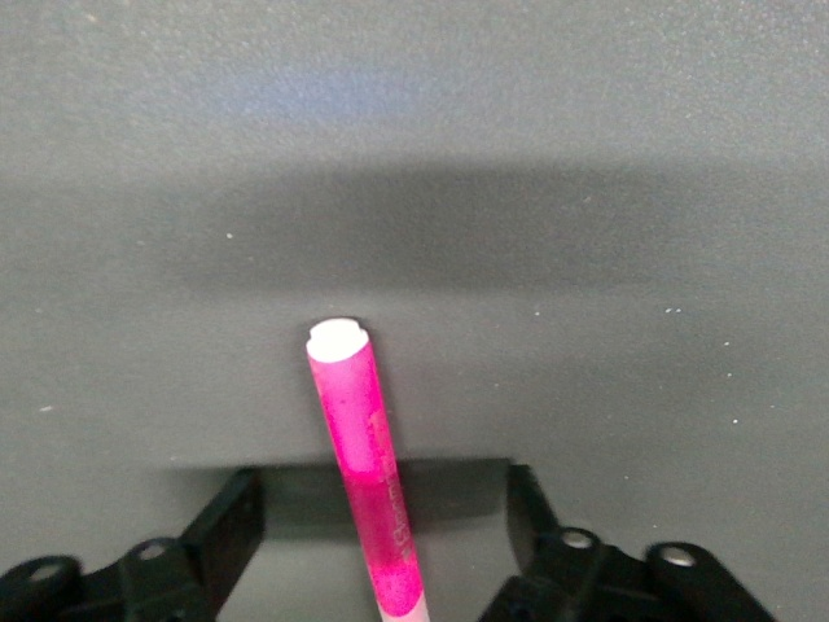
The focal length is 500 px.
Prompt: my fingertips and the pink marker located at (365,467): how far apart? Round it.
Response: 0.04 metres.

